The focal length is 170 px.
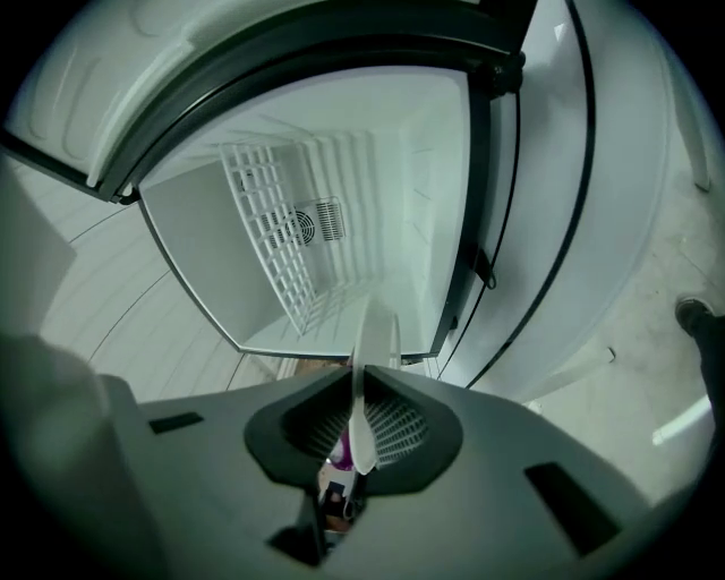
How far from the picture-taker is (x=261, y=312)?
396mm

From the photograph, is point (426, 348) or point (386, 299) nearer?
point (426, 348)

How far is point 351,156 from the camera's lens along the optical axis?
28.3cm

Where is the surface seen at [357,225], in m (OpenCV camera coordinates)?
(-0.009, -0.139, 0.375)

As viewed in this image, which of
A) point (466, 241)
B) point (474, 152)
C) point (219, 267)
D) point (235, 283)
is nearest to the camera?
point (474, 152)

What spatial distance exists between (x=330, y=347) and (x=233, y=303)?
9.24 inches

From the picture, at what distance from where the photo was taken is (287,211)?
0.306 metres

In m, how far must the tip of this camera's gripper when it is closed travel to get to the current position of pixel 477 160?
0.198

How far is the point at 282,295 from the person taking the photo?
0.288m

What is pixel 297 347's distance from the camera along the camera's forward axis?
0.333 meters

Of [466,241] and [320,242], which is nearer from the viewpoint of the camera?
[466,241]

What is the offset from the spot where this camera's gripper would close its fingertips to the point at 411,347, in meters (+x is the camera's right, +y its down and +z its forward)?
(0.101, 0.059, 0.196)

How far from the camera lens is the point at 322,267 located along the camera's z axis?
0.446 metres

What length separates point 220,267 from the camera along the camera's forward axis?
29.0 centimetres

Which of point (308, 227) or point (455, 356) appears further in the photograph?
point (308, 227)

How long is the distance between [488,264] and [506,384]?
0.147m

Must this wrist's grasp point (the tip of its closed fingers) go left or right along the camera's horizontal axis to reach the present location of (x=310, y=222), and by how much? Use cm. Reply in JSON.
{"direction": "left", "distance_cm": 10.6}

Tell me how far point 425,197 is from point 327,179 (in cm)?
20.3

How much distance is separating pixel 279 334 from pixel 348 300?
18.1 centimetres

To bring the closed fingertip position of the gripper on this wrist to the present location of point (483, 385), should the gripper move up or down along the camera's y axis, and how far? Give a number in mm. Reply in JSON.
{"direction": "down", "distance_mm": 92}

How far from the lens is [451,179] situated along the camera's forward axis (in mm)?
146

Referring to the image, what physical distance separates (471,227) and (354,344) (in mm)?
273

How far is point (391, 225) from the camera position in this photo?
368mm

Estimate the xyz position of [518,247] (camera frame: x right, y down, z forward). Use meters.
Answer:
(0.154, -0.039, 0.131)

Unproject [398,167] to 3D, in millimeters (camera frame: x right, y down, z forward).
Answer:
(72, -232, 288)

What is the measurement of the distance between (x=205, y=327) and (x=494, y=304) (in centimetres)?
249.7

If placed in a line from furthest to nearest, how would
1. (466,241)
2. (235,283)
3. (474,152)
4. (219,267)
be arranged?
(235,283)
(219,267)
(466,241)
(474,152)
